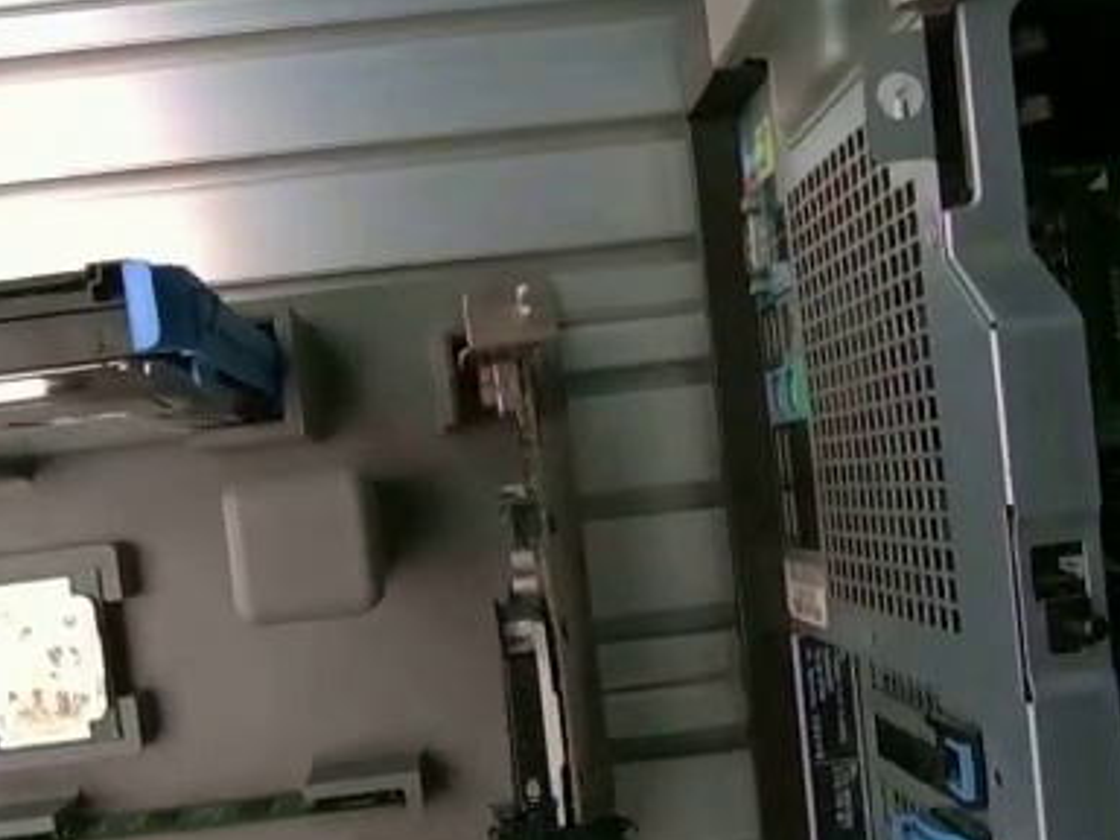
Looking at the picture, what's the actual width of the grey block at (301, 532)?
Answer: 3 cm.
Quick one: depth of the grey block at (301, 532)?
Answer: 22 cm.
